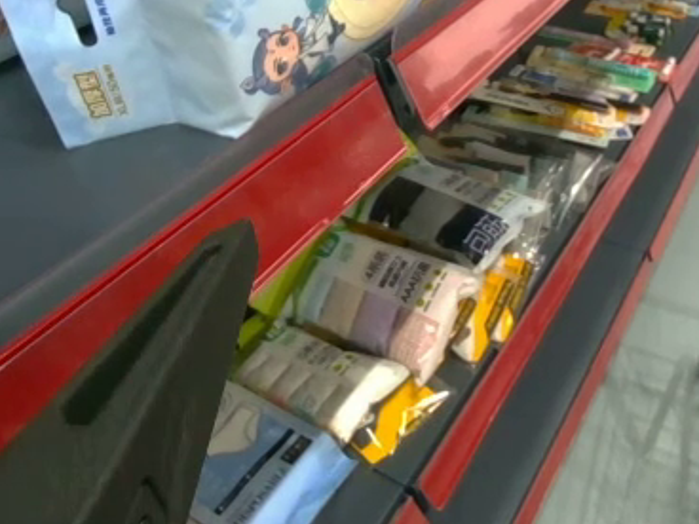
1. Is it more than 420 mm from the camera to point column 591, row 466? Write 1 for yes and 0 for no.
1
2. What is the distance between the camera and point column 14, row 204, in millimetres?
Estimated at 236 mm.
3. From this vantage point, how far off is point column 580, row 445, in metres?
1.076 m.
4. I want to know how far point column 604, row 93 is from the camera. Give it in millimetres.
Its depth is about 1003 mm.
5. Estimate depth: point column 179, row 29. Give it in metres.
Depth: 0.233 m.
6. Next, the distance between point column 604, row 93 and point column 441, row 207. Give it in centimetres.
Looks like 49.7 cm.
